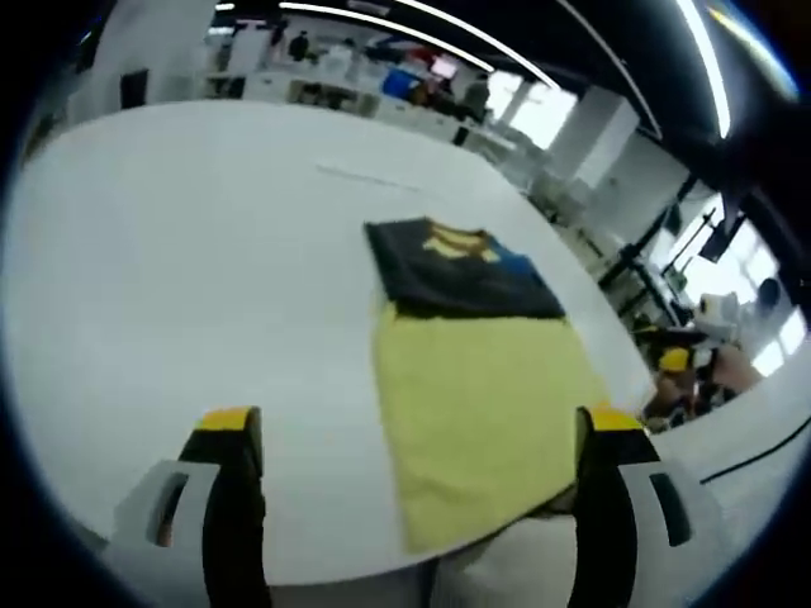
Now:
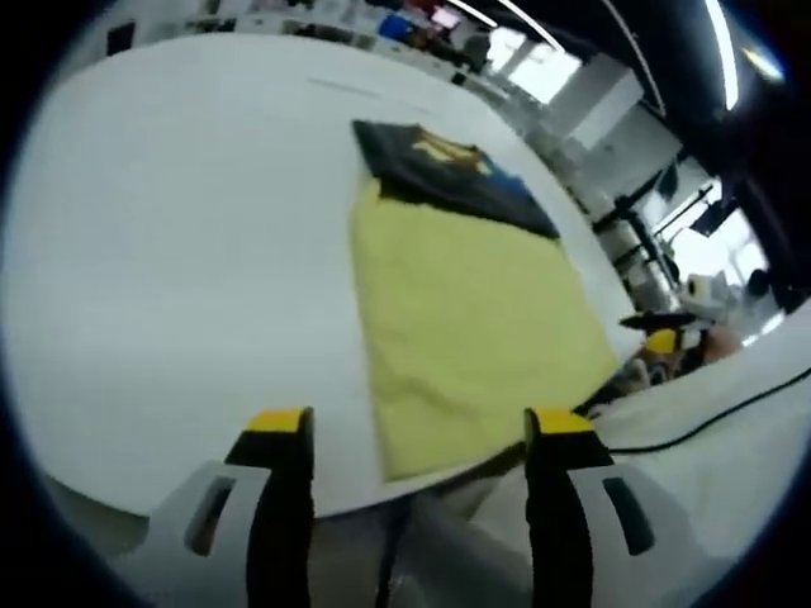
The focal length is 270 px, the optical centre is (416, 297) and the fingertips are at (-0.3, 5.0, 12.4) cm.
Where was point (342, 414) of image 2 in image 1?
[368, 493]
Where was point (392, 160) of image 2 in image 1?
[405, 271]
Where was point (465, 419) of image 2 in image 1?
[477, 504]
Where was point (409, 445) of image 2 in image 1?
[428, 526]
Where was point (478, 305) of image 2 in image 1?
[487, 409]
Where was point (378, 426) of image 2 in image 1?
[401, 504]
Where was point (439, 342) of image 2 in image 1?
[452, 448]
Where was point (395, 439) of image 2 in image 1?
[415, 520]
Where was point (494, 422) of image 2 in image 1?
[503, 504]
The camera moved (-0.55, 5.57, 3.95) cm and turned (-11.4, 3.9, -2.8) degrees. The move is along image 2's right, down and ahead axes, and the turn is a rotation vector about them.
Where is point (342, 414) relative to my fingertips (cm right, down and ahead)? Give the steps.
Match in image 1: (368, 493)
Lens distortion: too large to triangulate
Depth by eye ≈ 13.4 cm
Right of the camera ≈ -4.1 cm
Down from the camera ≈ 6.4 cm
Offset = (right, down, depth) - fingertips = (-4.1, 6.4, 13.4) - (-0.3, 5.0, 12.4) = (-3.8, 1.4, 1.0) cm
Between the fingers? maybe
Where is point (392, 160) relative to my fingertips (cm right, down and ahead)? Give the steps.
Match in image 1: (405, 271)
Lens distortion: too large to triangulate
Depth by eye ≈ 25.4 cm
Right of the camera ≈ -2.6 cm
Down from the camera ≈ -14.2 cm
Offset = (right, down, depth) - fingertips = (-2.6, -14.2, 25.4) - (-0.3, 5.0, 12.4) = (-2.3, -19.2, 13.0) cm
Between the fingers? no
